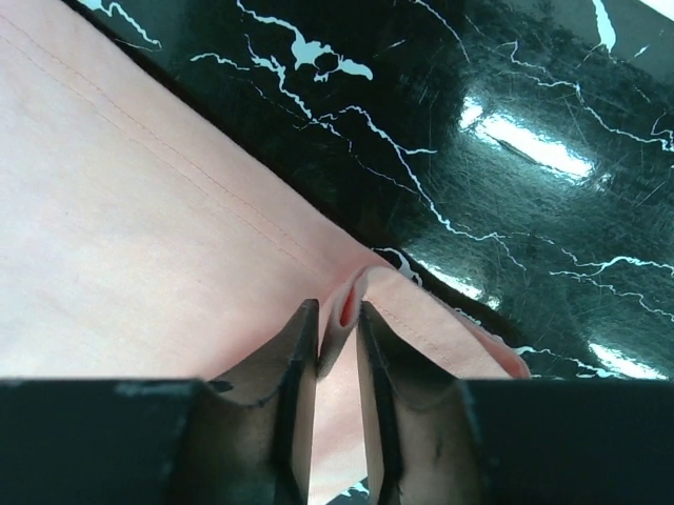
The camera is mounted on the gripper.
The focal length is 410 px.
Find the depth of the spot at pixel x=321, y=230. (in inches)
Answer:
Looks like 6.2 inches.
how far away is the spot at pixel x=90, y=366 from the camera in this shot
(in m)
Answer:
I'd estimate 0.218 meters.
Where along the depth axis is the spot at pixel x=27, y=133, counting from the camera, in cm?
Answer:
About 15.5 centimeters.
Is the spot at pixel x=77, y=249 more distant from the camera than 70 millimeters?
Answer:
Yep.
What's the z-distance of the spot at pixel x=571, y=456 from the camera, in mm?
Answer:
Looks like 31 millimeters.
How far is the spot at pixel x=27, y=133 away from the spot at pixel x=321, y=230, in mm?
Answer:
It comes to 118 millimeters.
